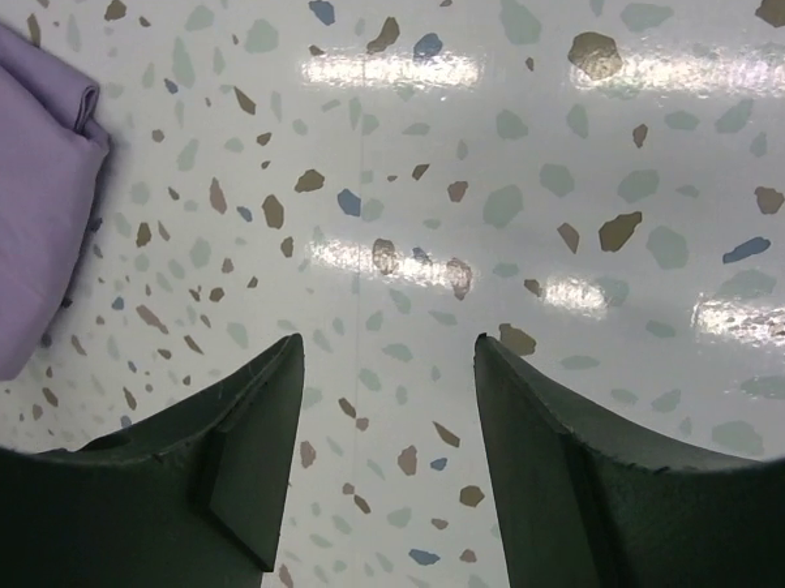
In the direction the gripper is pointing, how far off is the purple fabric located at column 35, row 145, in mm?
approximately 200 mm
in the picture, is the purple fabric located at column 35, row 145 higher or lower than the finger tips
higher
